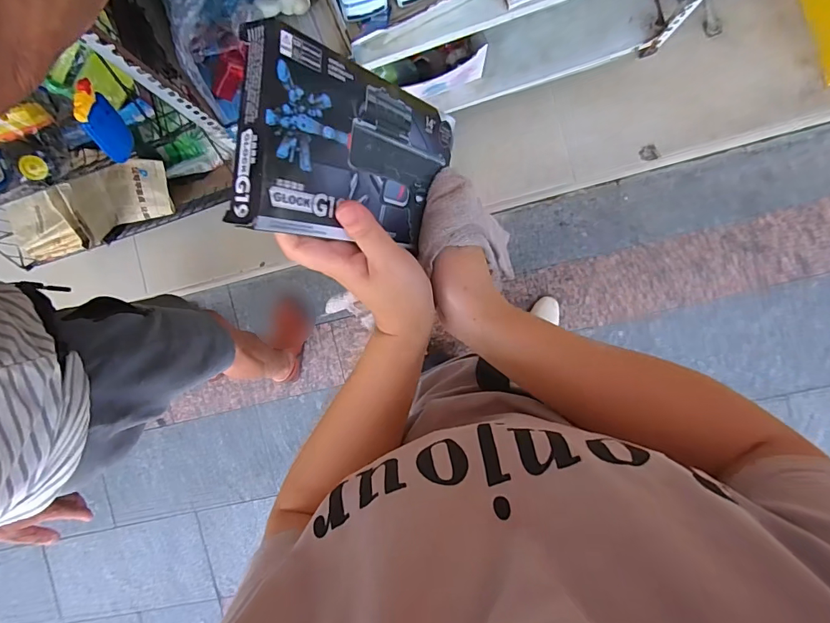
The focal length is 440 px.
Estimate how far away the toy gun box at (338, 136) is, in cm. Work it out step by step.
Edges: (239, 119), (452, 148)
Real size ~ 14.5 cm
Size in the image = sqrt((452 - 239)**2 + (148 - 119)**2) = 215 px
Depth = focal length * real size / size in the image = 440 * 14.5 / 215 = 29.7 cm
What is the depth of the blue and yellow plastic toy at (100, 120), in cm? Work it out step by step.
Edges: (74, 86), (132, 156)
Real size ~ 13.5 cm
Size in the image = sqrt((132 - 74)**2 + (156 - 86)**2) = 91 px
Depth = focal length * real size / size in the image = 440 * 13.5 / 91 = 65.3 cm
